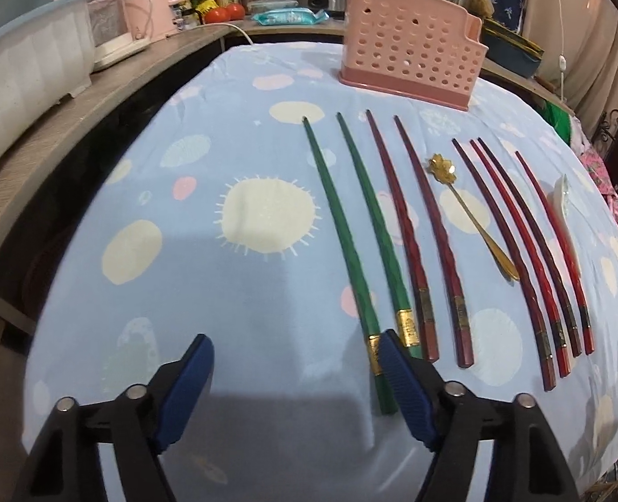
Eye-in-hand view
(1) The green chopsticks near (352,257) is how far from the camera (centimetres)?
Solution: 15.3
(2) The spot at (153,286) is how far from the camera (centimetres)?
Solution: 13.7
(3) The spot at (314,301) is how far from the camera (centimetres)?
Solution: 13.7
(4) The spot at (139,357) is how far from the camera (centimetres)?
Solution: 11.4
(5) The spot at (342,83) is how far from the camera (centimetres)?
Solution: 29.6
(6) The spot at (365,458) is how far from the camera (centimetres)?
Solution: 9.3
